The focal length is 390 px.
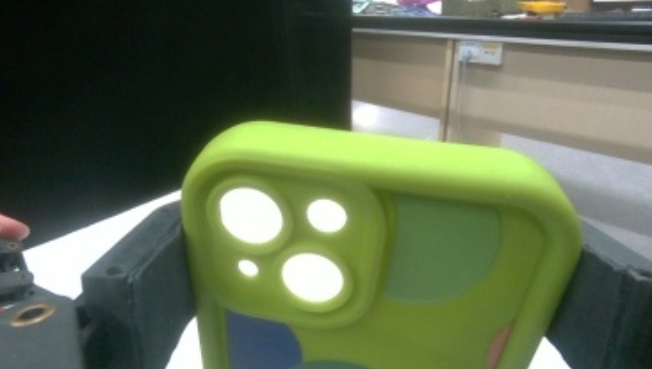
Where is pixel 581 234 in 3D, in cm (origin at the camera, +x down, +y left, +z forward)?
(0.9, -4.8, 7.3)

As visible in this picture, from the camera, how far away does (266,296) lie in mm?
84

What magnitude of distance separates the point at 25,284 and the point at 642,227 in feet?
6.362

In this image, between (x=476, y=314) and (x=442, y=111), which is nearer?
(x=476, y=314)

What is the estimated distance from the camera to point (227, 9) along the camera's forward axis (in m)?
1.186

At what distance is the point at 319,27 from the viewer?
138.5 centimetres

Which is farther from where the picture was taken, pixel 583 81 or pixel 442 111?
pixel 442 111

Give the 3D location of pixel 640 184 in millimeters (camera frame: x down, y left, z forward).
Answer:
(0, -1473, 1829)

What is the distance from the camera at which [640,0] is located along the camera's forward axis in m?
1.471

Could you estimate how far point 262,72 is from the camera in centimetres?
138.0

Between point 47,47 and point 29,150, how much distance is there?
0.211 metres

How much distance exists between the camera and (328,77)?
4.715ft

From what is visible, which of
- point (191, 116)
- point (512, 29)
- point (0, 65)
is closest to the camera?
point (0, 65)

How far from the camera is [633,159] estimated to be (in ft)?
4.377

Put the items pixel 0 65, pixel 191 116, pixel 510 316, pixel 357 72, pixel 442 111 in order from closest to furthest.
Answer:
pixel 510 316, pixel 0 65, pixel 191 116, pixel 442 111, pixel 357 72

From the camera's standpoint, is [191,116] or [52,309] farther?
[191,116]

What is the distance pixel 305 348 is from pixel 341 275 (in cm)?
2.3

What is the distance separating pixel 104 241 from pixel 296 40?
120.5cm

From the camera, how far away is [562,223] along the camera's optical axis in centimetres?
6.9

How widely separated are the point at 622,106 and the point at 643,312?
5.139 feet

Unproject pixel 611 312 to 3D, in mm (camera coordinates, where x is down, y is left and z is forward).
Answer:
(23, -51, 69)

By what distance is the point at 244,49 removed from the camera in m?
1.273

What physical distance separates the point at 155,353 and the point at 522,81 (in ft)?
5.430
